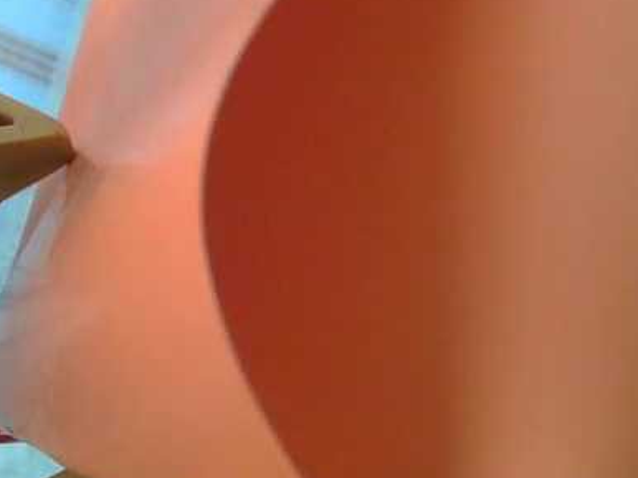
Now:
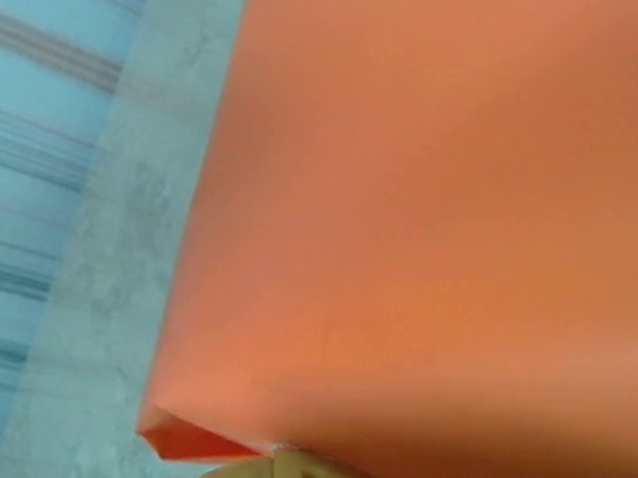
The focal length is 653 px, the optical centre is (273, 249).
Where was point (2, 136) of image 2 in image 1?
out of view
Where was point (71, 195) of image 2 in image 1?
hidden
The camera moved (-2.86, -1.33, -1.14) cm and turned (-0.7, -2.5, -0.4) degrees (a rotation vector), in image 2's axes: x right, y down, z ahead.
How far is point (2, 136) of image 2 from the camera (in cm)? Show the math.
In image 1: out of view, so can't triangulate
Estimated depth ≈ 62.0 cm
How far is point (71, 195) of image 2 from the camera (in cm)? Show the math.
In image 1: hidden, so can't triangulate
Estimated depth ≈ 65.5 cm
